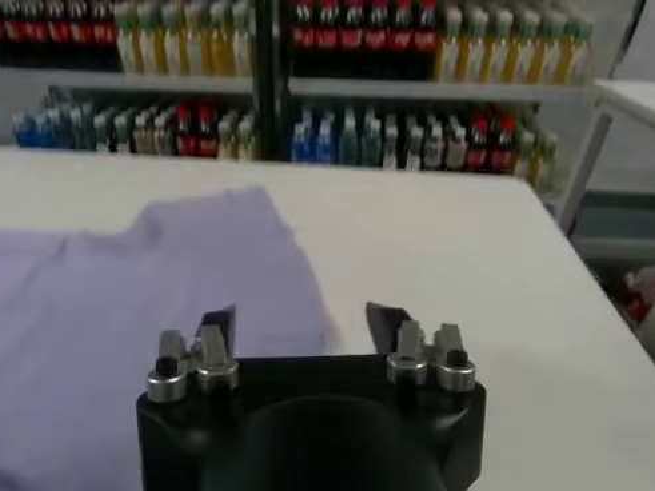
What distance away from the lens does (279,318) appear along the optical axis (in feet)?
1.287

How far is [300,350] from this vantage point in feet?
1.189

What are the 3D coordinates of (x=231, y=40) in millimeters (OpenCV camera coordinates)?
(-292, -619, 1330)

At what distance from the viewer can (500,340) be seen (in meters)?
0.382

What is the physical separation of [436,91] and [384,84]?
0.163 m

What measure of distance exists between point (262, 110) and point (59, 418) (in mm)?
1141

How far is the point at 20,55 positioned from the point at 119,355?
1480 millimetres

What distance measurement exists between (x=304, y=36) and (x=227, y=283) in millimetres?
1093

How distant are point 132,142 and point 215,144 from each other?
0.295m

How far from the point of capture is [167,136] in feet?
4.809

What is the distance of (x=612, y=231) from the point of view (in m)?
2.075

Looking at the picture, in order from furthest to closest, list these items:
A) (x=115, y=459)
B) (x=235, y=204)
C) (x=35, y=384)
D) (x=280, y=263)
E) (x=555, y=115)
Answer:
(x=555, y=115)
(x=235, y=204)
(x=280, y=263)
(x=35, y=384)
(x=115, y=459)

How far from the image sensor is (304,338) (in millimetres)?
373

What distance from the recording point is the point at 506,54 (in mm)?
1307

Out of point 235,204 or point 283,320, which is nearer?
point 283,320

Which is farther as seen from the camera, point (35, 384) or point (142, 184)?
point (142, 184)

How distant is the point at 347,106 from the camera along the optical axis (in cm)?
159.3

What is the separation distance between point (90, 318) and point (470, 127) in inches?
52.66

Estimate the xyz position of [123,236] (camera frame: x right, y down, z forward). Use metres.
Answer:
(-0.229, -0.010, 0.486)

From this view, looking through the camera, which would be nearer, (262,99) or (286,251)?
(286,251)

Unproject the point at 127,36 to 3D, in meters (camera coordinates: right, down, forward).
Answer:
(-0.610, -0.635, 1.324)

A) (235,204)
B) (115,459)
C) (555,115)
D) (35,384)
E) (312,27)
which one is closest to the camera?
(115,459)

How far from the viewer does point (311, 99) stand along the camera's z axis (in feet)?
5.265
